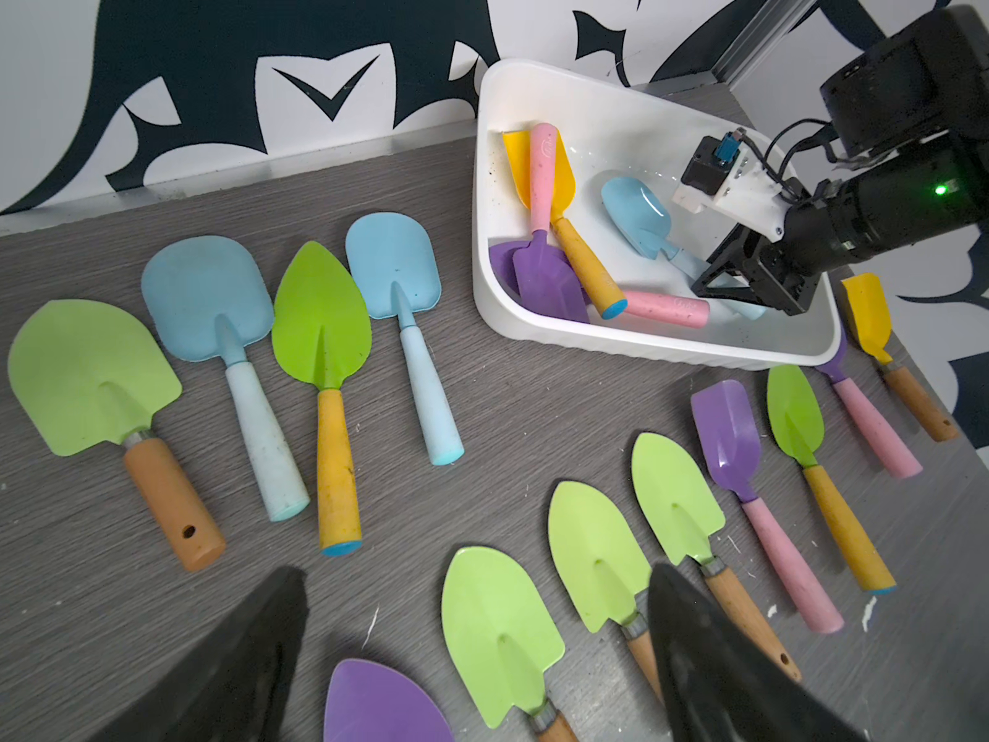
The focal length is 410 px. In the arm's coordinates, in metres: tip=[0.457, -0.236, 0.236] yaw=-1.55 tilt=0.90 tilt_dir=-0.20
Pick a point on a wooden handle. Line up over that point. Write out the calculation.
Wooden handle: at (164, 485)
Where the gripper would land: (386, 559)
Gap right in the image: about -0.134 m
Gap up in the image: about 0.039 m
Image right, in the arm's axes = (cos(yaw), sin(yaw)) = (cos(-1.55), sin(-1.55)) = (0.021, -1.000)
Image up, in the arm's axes = (-sin(yaw), cos(yaw)) = (1.000, 0.021)
Move = gap right * image right + gap up * image up = -0.134 * (0.021, -1.000) + 0.039 * (1.000, 0.021) = (0.036, 0.135) m
Target = tip + move = (0.457, -0.236) + (0.036, 0.135) = (0.493, -0.101) m
Length of the move = sqrt(0.036^2 + 0.135^2) = 0.140 m
Lined up already (within 0.02 m)? 0.140 >= 0.02, so no
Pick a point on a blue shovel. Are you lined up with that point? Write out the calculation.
Blue shovel: at (205, 295)
Where the gripper would land: (386, 559)
Gap right in the image: about -0.140 m
Gap up in the image: about 0.161 m
Image right, in the arm's axes = (cos(yaw), sin(yaw)) = (cos(-1.55), sin(-1.55)) = (0.021, -1.000)
Image up, in the arm's axes = (-sin(yaw), cos(yaw)) = (1.000, 0.021)
Move = gap right * image right + gap up * image up = -0.140 * (0.021, -1.000) + 0.161 * (1.000, 0.021) = (0.158, 0.143) m
Target = tip + move = (0.457, -0.236) + (0.158, 0.143) = (0.615, -0.093) m
Length of the move = sqrt(0.158^2 + 0.143^2) = 0.213 m
Lined up (within 0.02 m)? 0.213 >= 0.02, so no
